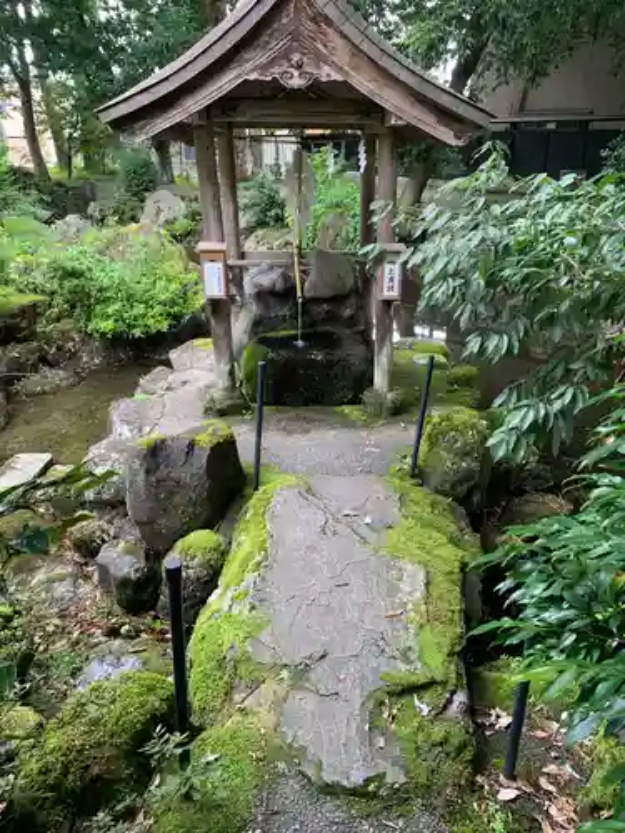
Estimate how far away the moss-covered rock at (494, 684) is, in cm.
385.5
